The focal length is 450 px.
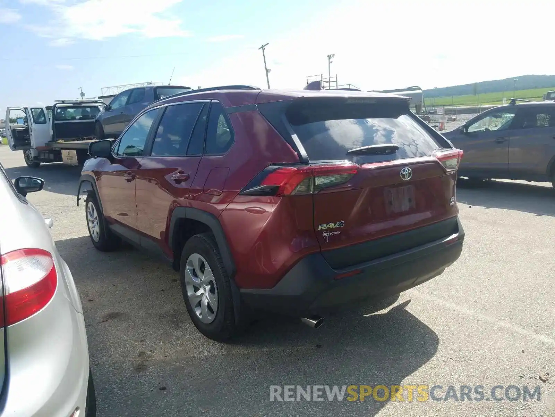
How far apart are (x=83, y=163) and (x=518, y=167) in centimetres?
1054

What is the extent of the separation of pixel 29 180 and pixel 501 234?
17.9 feet

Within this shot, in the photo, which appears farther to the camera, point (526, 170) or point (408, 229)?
point (526, 170)

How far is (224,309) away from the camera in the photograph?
3100mm

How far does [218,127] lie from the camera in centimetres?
335

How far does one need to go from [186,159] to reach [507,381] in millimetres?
2695

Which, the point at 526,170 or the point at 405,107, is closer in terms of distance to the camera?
the point at 405,107

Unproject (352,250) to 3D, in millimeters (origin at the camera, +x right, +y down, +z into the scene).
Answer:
(468, 257, 2816)

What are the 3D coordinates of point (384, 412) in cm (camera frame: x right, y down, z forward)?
(62, 117, 260)

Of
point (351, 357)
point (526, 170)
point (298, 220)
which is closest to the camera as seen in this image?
point (298, 220)

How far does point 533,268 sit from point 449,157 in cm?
217

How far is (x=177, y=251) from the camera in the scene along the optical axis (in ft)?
12.3

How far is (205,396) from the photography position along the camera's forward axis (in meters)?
2.77

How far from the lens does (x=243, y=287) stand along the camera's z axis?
9.70 feet

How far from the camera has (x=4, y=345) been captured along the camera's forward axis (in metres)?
1.66

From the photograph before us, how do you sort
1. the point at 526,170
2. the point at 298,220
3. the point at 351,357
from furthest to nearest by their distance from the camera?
1. the point at 526,170
2. the point at 351,357
3. the point at 298,220

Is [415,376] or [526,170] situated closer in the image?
[415,376]

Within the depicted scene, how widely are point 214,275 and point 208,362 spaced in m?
0.61

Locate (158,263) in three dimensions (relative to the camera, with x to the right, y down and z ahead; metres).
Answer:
(-1.23, 0.56, 4.67)

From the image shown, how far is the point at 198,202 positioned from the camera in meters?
3.29

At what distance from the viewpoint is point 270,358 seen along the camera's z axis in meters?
3.18

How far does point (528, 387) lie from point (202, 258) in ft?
7.48

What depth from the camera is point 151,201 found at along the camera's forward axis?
158 inches
